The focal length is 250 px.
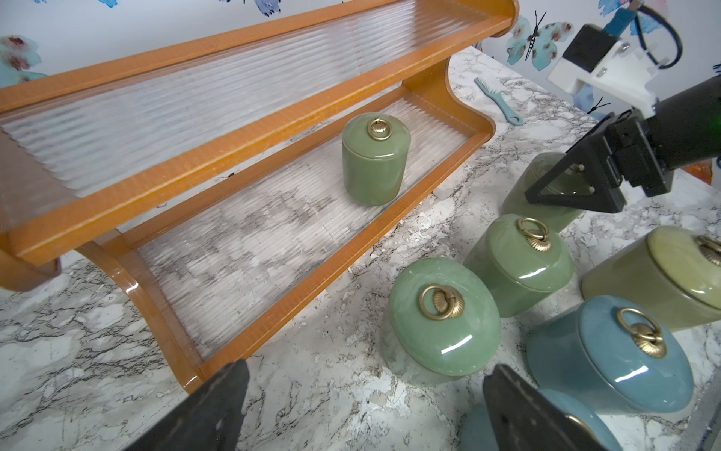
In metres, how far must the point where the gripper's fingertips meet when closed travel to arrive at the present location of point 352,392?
0.152

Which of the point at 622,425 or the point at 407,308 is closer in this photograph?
the point at 407,308

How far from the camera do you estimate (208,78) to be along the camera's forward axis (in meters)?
0.200

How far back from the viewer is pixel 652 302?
225 millimetres

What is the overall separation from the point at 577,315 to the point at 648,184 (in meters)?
0.120

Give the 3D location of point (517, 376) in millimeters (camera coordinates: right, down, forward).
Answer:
(51, 46, 84)

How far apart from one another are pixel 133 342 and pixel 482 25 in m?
0.477

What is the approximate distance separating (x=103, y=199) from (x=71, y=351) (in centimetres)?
20.4

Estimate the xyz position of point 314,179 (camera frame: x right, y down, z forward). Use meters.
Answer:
(-0.069, -0.065, 0.353)

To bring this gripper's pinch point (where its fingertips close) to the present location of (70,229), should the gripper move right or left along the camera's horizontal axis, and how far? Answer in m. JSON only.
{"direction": "left", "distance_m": 0.128}

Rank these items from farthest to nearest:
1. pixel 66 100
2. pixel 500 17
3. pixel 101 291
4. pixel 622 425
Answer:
pixel 500 17 > pixel 101 291 > pixel 622 425 > pixel 66 100

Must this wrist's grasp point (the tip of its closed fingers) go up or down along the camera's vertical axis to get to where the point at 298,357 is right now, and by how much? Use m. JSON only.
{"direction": "down", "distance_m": 0.060}

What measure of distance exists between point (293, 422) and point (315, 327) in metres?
0.072

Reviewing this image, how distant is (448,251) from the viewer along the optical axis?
0.311 metres

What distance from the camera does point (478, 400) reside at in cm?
22.6

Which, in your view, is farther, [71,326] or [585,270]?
[585,270]

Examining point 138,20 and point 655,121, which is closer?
point 655,121

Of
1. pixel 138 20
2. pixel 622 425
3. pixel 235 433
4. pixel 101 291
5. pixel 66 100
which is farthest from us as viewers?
pixel 138 20

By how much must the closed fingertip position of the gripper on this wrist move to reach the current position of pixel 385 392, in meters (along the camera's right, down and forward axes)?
(0.018, 0.085, 0.129)

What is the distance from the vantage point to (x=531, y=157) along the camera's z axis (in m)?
0.424

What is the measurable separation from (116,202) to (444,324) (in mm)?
188

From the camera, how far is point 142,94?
182mm

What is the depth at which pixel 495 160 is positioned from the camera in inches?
16.29

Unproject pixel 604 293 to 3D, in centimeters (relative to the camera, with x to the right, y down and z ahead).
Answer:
(25.3, 6.3, 26.6)

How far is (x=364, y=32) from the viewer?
26.8cm

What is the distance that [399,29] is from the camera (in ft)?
0.911

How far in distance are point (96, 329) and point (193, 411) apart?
265mm
